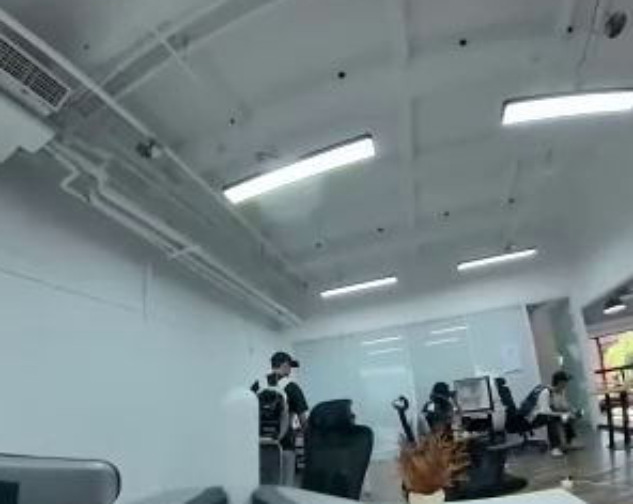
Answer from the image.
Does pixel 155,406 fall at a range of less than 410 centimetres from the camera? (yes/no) Yes
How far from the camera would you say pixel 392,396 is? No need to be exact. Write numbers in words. Five hundred twenty-four centimetres
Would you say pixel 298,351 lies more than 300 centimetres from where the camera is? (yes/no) Yes
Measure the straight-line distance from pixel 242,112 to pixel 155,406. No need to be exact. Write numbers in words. Two hundred ninety-four centimetres
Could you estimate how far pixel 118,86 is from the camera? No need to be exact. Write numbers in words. Two hundred ten centimetres
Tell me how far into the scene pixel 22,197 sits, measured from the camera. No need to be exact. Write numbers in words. One hundred ninety-four centimetres
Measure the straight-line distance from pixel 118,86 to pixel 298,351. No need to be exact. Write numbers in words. Five hundred twenty centimetres
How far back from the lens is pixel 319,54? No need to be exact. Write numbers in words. Two hundred fifty-six centimetres
